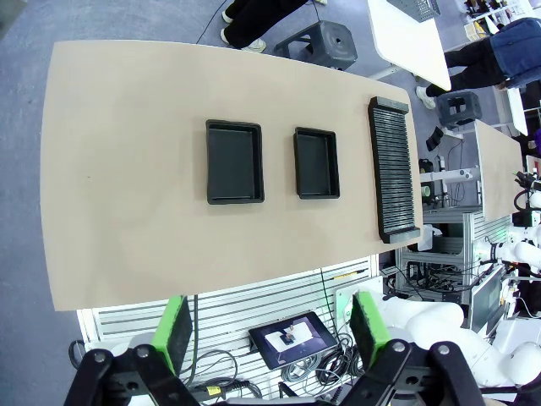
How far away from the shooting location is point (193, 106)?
2.186 ft

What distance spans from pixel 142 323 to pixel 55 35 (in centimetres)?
149.7

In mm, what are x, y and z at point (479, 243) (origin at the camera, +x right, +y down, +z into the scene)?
(1358, 234, 1647)

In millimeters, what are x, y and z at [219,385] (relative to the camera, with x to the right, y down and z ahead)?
(-152, 532, 797)

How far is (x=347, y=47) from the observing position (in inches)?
62.41

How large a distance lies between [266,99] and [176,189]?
332mm

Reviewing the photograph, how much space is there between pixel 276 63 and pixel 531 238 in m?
2.584

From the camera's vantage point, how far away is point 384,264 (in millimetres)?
2226

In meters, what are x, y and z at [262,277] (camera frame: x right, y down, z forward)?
(-0.020, 0.173, 0.745)

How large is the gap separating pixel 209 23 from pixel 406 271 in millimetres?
2206

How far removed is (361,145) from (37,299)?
1564 millimetres

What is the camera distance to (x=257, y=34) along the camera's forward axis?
4.825ft

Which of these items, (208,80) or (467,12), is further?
(467,12)

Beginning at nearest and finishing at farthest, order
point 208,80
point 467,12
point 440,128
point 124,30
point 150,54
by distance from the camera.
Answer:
point 150,54 → point 208,80 → point 124,30 → point 440,128 → point 467,12

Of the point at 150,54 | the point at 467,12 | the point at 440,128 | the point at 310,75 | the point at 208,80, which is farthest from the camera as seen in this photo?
the point at 467,12

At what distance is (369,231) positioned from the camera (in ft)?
3.064

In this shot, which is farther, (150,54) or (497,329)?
(497,329)

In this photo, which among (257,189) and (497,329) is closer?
(257,189)

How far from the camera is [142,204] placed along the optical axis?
609 millimetres

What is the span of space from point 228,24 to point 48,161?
1517mm

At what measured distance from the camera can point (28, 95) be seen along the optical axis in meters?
1.091

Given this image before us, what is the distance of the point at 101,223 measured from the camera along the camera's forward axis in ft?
1.854

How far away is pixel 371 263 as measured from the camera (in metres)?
1.123
